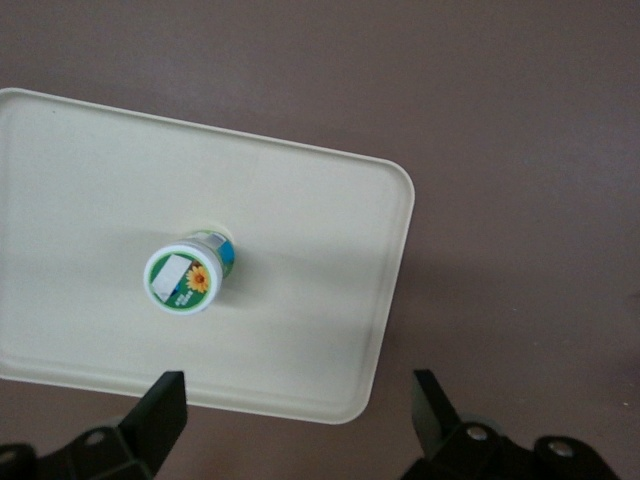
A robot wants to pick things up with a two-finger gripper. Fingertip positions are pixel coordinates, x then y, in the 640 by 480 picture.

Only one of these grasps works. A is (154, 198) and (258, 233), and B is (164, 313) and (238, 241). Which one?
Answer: B

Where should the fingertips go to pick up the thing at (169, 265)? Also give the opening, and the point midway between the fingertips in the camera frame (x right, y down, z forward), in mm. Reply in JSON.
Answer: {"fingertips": [[158, 235], [225, 304]], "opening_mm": 76, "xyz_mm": [-106, 24, 308]}

